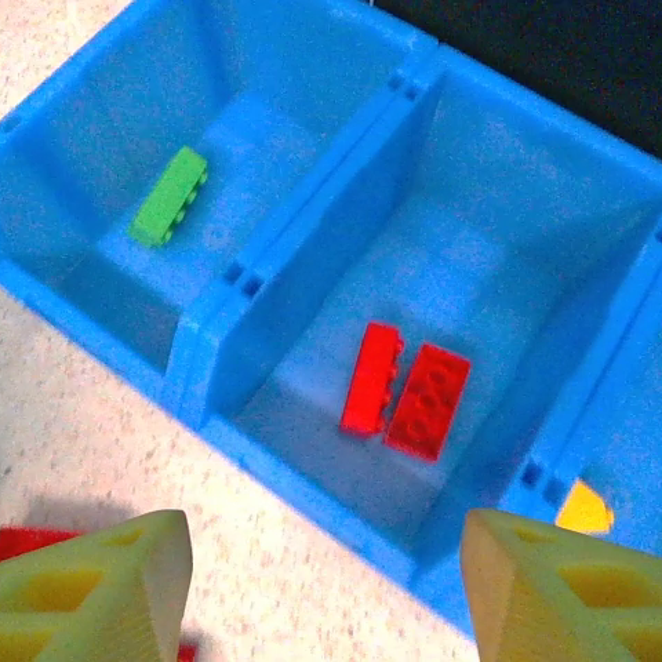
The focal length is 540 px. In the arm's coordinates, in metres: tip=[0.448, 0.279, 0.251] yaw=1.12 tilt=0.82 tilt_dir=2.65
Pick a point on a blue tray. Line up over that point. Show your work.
Blue tray: pixel (288, 242)
Going straight down, the gripper lands at: (309, 537)
Offset right in the image ≈ -0.010 m
Offset up in the image ≈ 0.128 m
Image right, in the arm's axes = (cos(yaw), sin(yaw)) = (cos(1.12), sin(1.12)) = (0.436, 0.900)
Image up, in the arm's axes = (-sin(yaw), cos(yaw)) = (-0.900, 0.436)
Move = offset right × image right + offset up × image up = -0.010 × (0.436, 0.900) + 0.128 × (-0.900, 0.436) = (-0.120, 0.047) m
Goal = tip + move = (0.448, 0.279) + (-0.120, 0.047) = (0.328, 0.326) m
Length of the move = √((-0.120)² + 0.047²) = 0.129 m
Lined up already (within 0.02 m)? 0.129 ≥ 0.02, so no
